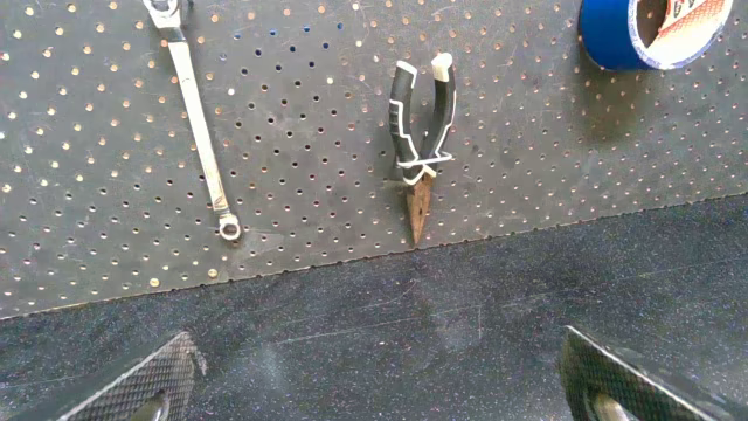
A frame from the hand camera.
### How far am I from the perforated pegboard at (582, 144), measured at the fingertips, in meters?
0.353 m, roughly.

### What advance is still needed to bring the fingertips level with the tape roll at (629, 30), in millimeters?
249 mm from the fingertips.

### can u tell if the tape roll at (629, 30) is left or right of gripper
Right for the tape roll at (629, 30).

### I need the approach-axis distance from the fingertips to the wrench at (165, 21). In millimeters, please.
The wrench at (165, 21) is 199 mm ahead.

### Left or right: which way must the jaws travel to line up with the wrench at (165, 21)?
The answer is left.

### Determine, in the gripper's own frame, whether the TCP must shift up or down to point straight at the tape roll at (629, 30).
In the gripper's own frame, the vertical direction toward the tape roll at (629, 30) is up.

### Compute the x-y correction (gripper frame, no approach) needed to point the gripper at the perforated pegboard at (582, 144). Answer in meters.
You'd move 0.190 m to the right and 0.030 m down.

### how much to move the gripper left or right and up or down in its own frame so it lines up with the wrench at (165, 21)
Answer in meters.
The alignment correction needed for the wrench at (165, 21) in the gripper frame is 0.146 m to the left and 0.076 m up.

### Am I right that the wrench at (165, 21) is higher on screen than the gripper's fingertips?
Yes.

